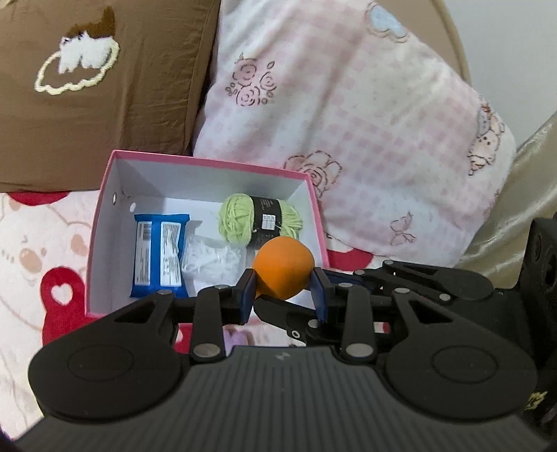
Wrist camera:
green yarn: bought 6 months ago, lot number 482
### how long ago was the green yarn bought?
6 months ago

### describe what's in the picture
A black gripper holds an orange ball near a white box containing a blue packet, a clear plastic bag and green yarn, with a brown cushion and a floral pillow behind.

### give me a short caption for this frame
A black gripper holds an orange ball over an open white box with pink edges.

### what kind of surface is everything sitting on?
It's a patterned fabric in white, red and pink, with small pom-pom-like trim.

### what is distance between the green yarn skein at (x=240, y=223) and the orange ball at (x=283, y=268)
8.9 in

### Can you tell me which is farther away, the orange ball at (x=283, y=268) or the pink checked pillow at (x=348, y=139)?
the pink checked pillow

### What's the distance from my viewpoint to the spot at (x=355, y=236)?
18.3 in

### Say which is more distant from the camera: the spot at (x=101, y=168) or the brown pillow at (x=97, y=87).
the spot at (x=101, y=168)

